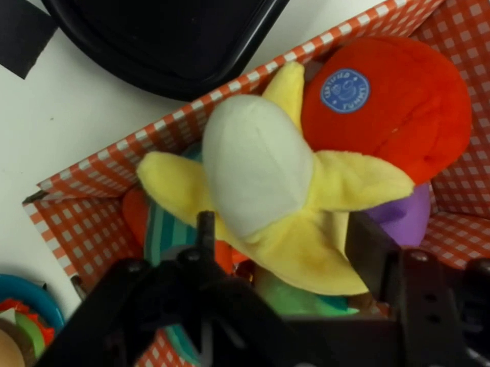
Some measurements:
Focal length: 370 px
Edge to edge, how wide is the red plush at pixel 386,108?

7.4 centimeters

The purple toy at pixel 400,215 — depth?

22.4 centimeters

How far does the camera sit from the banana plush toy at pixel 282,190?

14.6 centimeters

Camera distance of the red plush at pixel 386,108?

16.2 centimeters

